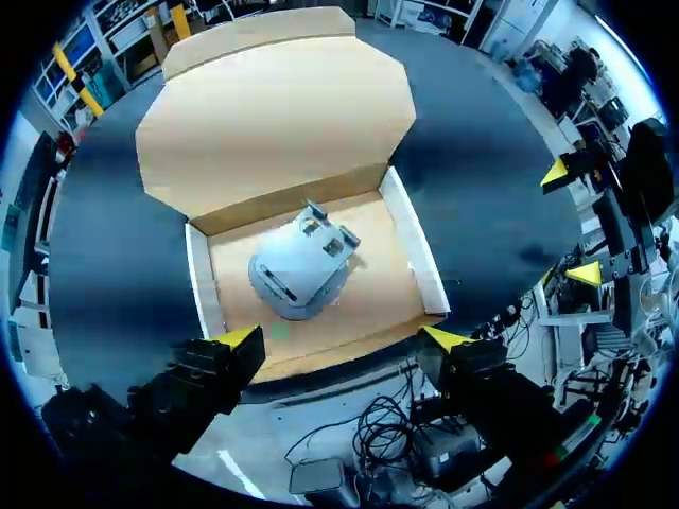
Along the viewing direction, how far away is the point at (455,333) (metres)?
0.198 m
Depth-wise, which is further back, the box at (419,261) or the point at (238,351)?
The box at (419,261)
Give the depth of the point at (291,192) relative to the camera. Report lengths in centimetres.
18.7 cm
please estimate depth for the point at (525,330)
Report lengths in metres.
0.975 m
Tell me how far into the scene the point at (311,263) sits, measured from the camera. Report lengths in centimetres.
18.4 cm
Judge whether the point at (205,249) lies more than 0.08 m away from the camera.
Yes
